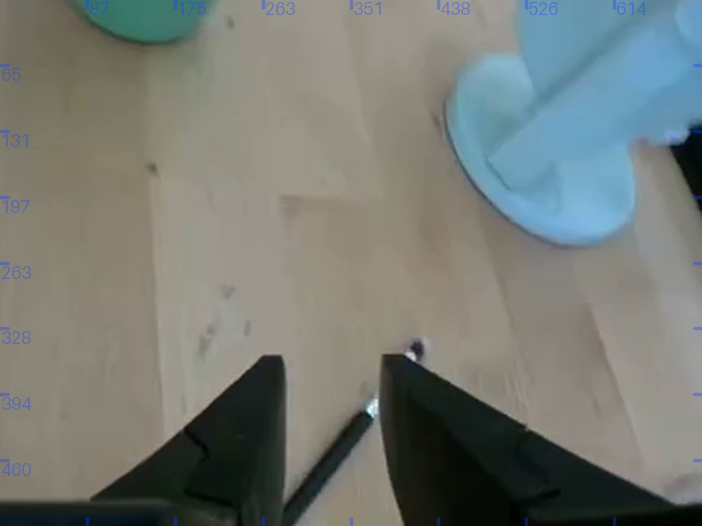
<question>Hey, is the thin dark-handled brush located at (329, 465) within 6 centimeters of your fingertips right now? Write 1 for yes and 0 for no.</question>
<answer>0</answer>
